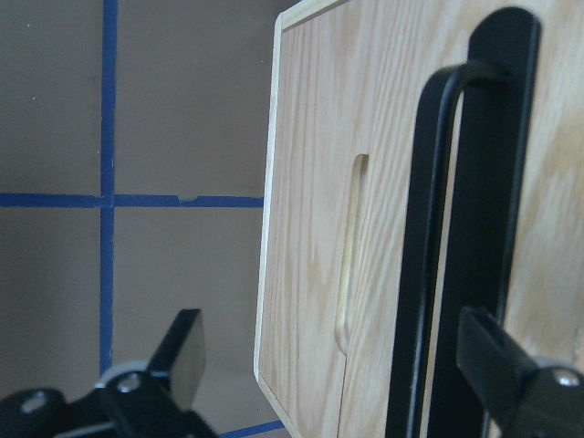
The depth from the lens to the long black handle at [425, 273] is 5.9 in.
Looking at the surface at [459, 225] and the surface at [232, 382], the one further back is the surface at [232, 382].
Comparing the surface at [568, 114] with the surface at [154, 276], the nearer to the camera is the surface at [568, 114].
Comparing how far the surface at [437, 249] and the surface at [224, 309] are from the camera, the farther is the surface at [224, 309].
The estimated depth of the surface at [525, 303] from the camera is 6.3 in.
